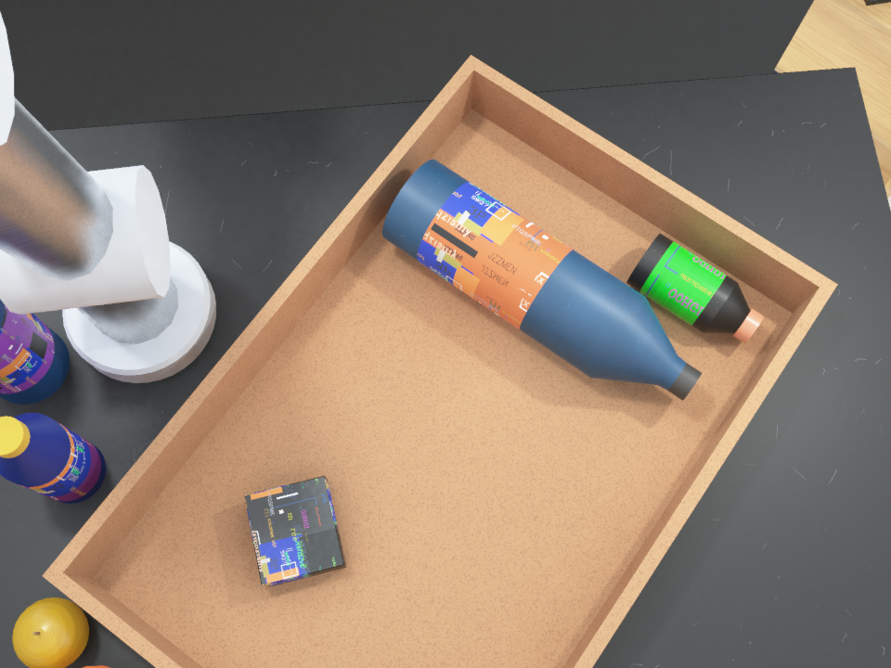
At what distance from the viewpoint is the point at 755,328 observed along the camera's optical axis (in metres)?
0.92

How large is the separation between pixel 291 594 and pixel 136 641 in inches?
5.45

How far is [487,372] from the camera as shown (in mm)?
948

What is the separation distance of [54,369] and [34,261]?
247 mm

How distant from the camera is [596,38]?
1199 mm

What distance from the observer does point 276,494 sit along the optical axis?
34.83 inches

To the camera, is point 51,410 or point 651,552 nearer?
point 651,552

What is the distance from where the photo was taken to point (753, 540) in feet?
2.97

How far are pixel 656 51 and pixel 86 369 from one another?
762 millimetres

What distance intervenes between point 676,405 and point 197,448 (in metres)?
0.44

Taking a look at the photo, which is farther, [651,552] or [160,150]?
[160,150]

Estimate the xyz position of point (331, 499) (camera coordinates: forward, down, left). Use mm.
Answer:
(906, 148, 102)

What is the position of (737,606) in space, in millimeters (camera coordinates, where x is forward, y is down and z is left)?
(888, 239, -256)

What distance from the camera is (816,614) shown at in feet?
2.91

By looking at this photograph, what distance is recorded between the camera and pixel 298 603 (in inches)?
34.77

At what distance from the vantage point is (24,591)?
887 millimetres

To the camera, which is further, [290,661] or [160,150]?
[160,150]
